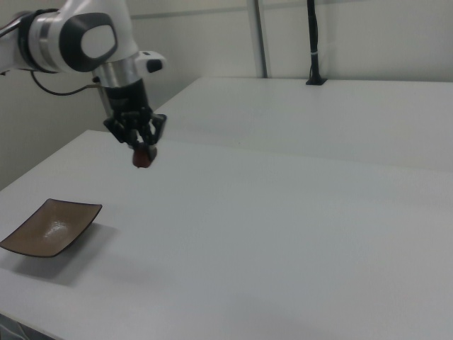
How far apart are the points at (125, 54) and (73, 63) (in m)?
0.117
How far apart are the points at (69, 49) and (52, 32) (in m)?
0.038
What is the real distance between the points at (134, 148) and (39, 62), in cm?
26.5
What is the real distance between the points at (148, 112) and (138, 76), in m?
0.077
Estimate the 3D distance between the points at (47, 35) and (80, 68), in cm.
6.8
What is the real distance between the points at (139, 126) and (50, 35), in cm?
25.1
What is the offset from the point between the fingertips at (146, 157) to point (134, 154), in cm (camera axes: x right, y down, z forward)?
-2.3, -0.7, -1.2
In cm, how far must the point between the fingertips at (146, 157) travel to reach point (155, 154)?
2.8
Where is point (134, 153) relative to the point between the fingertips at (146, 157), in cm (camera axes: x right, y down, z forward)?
-2.3, -0.9, -1.3
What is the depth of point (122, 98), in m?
0.814
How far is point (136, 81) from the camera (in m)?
0.835
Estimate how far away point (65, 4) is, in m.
0.698
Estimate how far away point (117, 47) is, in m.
0.758
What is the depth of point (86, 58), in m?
0.687
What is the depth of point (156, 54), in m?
0.835
